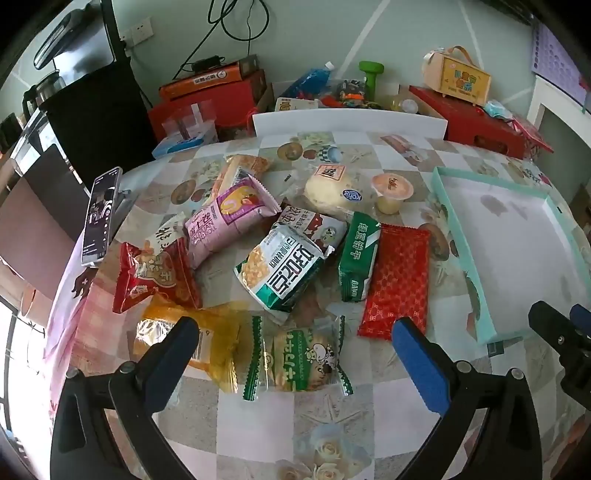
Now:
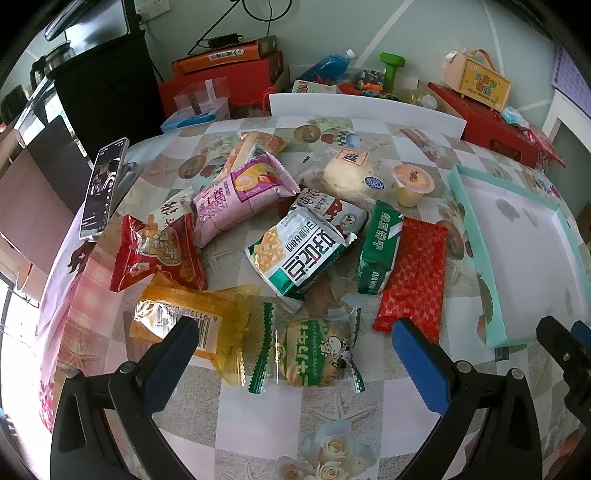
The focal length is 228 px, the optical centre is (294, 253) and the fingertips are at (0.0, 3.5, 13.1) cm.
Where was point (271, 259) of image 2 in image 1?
[257, 276]
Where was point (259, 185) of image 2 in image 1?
[242, 207]
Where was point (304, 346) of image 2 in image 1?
[290, 354]
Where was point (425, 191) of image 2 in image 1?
[404, 197]
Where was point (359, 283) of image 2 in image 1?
[342, 292]
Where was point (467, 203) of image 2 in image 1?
[448, 204]
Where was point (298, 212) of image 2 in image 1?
[278, 230]
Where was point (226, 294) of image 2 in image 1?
[217, 310]
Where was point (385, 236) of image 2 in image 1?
[363, 245]
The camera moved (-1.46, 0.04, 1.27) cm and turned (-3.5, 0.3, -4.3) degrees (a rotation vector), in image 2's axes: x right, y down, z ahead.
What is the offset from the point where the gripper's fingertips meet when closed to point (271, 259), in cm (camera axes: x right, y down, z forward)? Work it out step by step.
Same point in image 1: (257, 276)
Lens distortion: small
Without the rotation = (257, 276) rotated by (3.5, -0.3, 4.3) degrees = (255, 259)
Parallax in x = 255 - 271 = -16 px
Pixels from centre = 255 - 294 = -39 px
Depth = (focal length * move right - pixels from centre * move ahead) / parallax = (228 * (-1.46) - (-39) * 1.27) / (-16) = (-332.88 - (-49.53)) / (-16) = -283.35 / (-16) = 17.7 cm
Right of the camera = (x - centre x) * depth / focal length = (271 - 294) * 17.7 / 228 = -1.8 cm
Down from the camera = (y - centre y) * depth / focal length = (259 - 253) * 17.7 / 228 = 0.5 cm
From the fingertips = (right, down, depth) - fingertips = (-1.8, 0.5, 17.7) - (0.0, 3.5, 13.1) = (-1.8, -3.0, 4.6) cm
Between the fingers? no
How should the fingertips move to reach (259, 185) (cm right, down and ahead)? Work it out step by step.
Same point in image 1: (242, 207)
Lens distortion: small
Without the rotation = (242, 207) rotated by (3.5, -0.3, 4.3) degrees = (244, 188)
Parallax in x = 244 - 259 = -15 px
Pixels from centre = 244 - 294 = -50 px
Depth = (focal length * move right - pixels from centre * move ahead) / parallax = (228 * (-1.46) - (-50) * 1.27) / (-15) = (-332.88 - (-63.5)) / (-15) = -269.38 / (-15) = 18.0 cm
Right of the camera: about -2.9 cm
Down from the camera: about -5.7 cm
From the fingertips = (right, down, depth) - fingertips = (-2.9, -5.7, 18.0) - (0.0, 3.5, 13.1) = (-2.9, -9.2, 4.9) cm
Between the fingers? no
